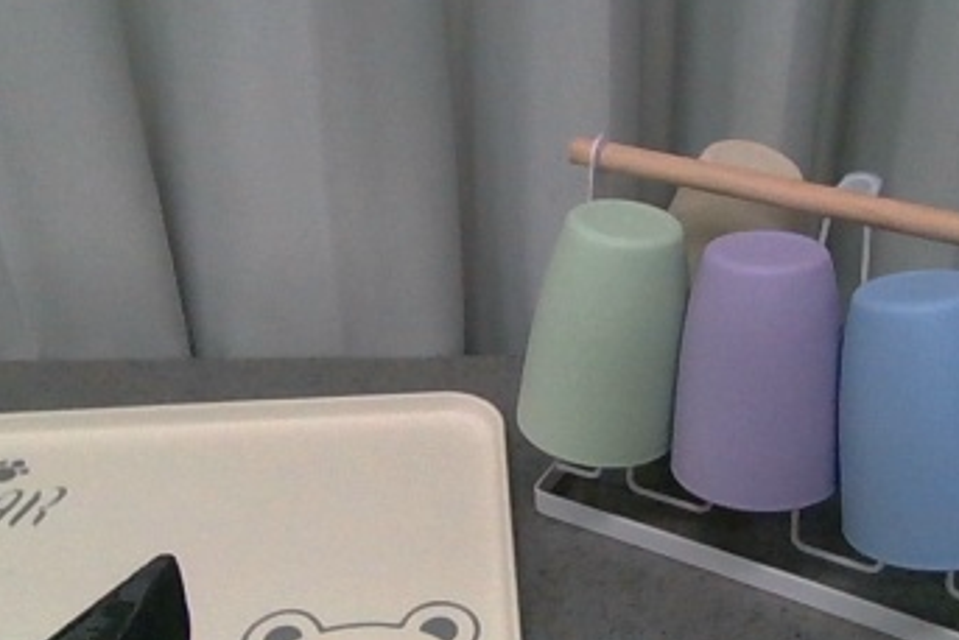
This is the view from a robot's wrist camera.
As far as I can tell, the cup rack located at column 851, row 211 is 0.487 m from the camera.
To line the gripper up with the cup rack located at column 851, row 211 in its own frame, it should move 0.130 m to the right and 0.127 m down.
